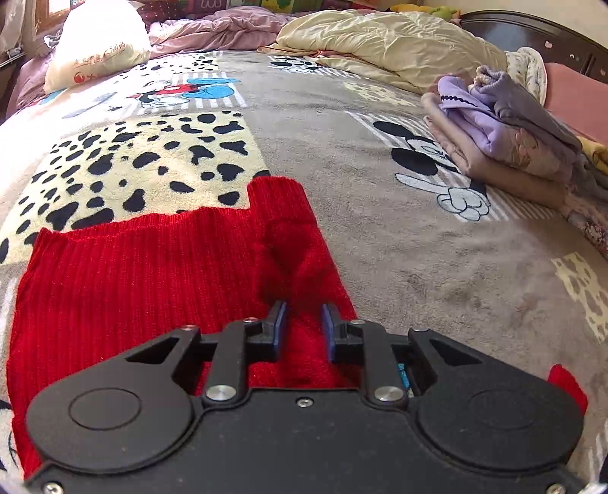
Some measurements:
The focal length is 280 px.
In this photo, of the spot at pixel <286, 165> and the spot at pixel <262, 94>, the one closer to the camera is the spot at pixel <286, 165>.
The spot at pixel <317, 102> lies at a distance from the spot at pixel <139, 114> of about 299 mm.
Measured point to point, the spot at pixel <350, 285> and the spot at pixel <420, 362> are 116 mm apart.
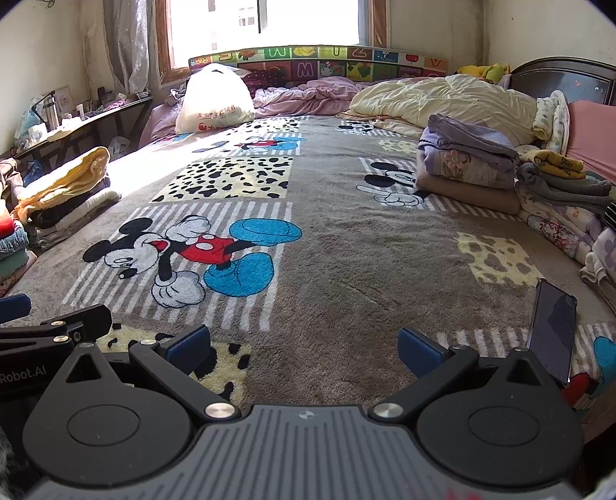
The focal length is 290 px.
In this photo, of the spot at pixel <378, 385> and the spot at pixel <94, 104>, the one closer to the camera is the spot at pixel <378, 385>.
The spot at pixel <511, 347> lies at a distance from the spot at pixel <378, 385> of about 168 mm.
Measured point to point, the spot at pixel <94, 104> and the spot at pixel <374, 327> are 2432 mm apart.
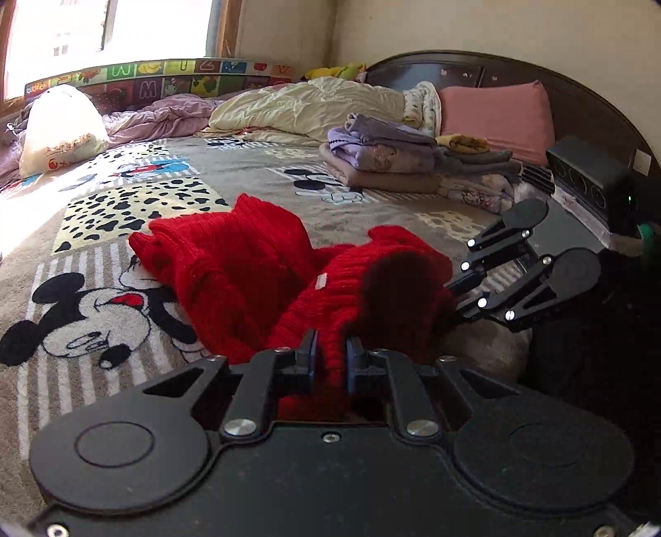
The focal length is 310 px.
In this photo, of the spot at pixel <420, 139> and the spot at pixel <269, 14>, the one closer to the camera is the spot at pixel <420, 139>.
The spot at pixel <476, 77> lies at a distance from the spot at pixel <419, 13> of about 601 mm.
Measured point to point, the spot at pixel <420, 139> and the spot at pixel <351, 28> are 1667 mm apart.
